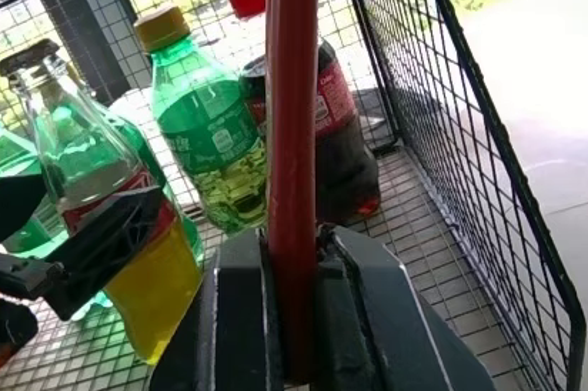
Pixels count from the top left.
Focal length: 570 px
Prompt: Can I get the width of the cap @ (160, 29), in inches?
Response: 1.1 in

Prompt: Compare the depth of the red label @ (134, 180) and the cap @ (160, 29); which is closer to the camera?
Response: The red label

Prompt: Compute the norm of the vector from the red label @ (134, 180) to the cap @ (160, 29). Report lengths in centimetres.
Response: 10.7 cm

